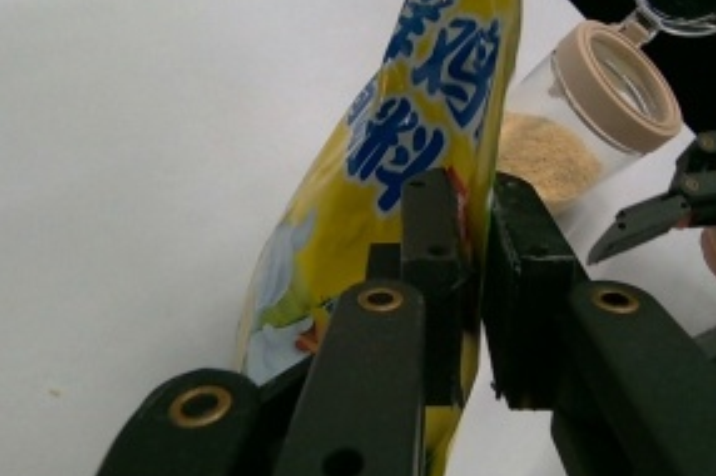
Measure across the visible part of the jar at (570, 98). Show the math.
True span ≈ 7.5 cm
Edge pixels: (543, 58), (619, 170)
Apparent span = √((619 - 543)² + (170 - 58)²) = 135 px
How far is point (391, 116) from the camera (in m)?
0.113
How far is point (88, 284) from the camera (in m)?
0.190
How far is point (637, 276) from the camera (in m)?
0.373
